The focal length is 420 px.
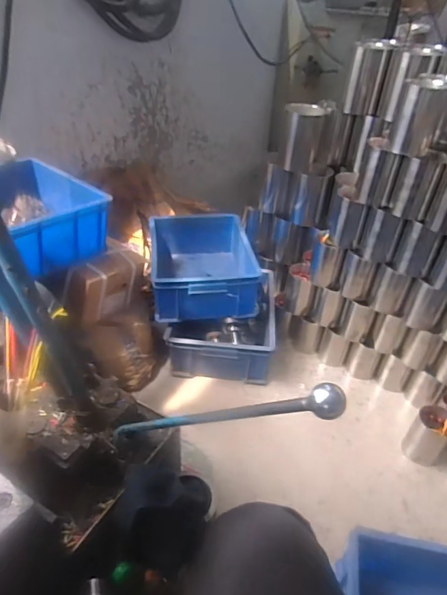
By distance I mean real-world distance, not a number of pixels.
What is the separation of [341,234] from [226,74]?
1022 millimetres

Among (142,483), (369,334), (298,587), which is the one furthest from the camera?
(369,334)

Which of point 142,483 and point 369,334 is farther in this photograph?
point 369,334

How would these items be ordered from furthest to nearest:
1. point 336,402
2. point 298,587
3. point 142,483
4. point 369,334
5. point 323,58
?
point 323,58 → point 369,334 → point 142,483 → point 298,587 → point 336,402

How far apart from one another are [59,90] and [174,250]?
0.533 metres

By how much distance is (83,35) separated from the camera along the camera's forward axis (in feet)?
3.717

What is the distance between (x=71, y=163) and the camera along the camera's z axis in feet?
4.122

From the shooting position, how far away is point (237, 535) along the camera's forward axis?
393 millimetres

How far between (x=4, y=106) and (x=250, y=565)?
3.624 ft

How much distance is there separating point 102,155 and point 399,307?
3.255 ft

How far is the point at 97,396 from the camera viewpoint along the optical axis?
677mm

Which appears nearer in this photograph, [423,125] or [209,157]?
[423,125]

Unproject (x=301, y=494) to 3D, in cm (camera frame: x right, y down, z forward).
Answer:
(17.8, 44.6, 92.9)

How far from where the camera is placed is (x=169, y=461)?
0.742 meters

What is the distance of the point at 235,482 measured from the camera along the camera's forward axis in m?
0.931

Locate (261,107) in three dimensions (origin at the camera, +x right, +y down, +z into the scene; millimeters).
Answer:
(184, -930, 2085)

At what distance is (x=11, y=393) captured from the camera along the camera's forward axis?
0.569 meters

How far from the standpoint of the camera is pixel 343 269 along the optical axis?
1.070 m

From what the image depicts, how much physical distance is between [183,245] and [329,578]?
3.523 ft

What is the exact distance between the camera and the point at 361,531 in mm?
719

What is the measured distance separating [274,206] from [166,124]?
0.557 metres

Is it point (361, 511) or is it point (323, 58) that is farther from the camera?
point (323, 58)

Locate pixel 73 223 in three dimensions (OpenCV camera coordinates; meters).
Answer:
(-0.318, -0.157, 0.895)
